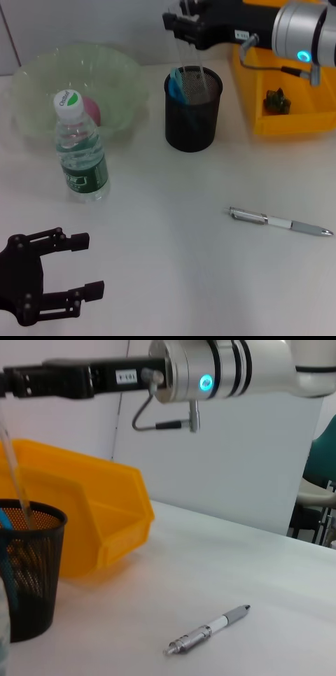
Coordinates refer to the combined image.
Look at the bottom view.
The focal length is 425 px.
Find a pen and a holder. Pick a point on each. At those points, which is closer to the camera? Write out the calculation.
Pen: at (207, 630), depth ≈ 43.7 cm
Holder: at (28, 572), depth ≈ 35.6 cm
Comparison: 35.6 < 43.7
Closer: holder
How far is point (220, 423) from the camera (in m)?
0.86
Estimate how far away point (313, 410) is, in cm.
82.3
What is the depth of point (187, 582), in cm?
55.4
